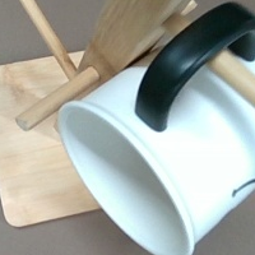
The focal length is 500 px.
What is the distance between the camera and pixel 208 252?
1.673ft

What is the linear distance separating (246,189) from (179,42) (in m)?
0.081

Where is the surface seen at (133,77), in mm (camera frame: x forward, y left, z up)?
(229, -2, 23)

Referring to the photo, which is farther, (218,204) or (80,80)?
(80,80)

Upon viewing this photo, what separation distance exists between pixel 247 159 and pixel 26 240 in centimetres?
30.6

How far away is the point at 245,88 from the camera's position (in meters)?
0.192

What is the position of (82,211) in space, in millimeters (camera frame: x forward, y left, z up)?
(480, 45, -82)

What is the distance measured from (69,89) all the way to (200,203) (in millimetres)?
102

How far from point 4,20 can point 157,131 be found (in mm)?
352

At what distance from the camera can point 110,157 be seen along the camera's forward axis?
0.845 ft

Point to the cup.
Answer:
(186,159)

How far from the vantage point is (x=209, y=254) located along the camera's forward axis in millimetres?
510

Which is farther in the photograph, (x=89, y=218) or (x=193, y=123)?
(x=89, y=218)

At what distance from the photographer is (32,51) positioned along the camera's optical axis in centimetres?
51.3

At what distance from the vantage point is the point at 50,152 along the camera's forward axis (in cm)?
48.6

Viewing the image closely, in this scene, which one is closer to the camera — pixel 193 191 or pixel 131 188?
pixel 193 191

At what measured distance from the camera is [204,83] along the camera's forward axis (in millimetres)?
220

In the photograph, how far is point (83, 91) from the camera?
10.98 inches
